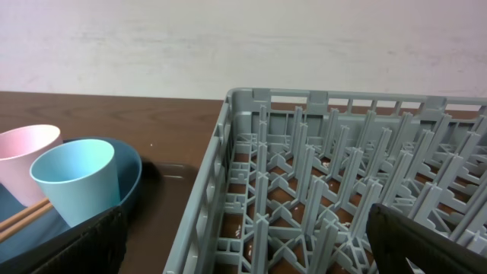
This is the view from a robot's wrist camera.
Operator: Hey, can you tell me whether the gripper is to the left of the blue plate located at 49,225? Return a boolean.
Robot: false
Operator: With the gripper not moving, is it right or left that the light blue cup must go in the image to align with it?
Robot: right
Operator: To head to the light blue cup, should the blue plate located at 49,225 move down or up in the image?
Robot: up
